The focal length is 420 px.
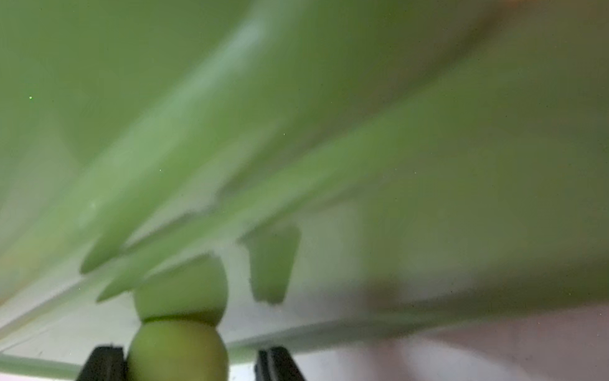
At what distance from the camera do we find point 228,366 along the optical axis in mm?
105

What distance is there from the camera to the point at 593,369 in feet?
0.30

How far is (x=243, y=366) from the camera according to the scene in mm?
140

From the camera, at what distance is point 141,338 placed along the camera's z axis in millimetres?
98

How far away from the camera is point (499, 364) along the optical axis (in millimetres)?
100
